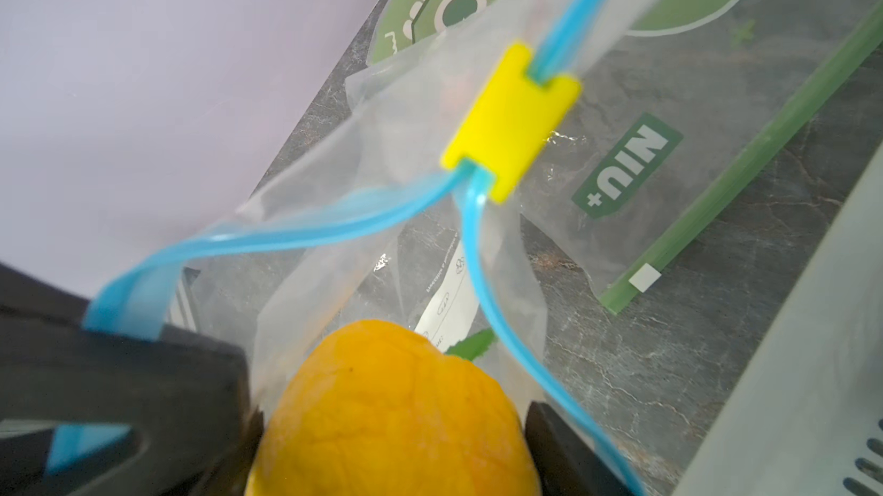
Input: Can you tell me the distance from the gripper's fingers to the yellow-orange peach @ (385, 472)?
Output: 1.1 in
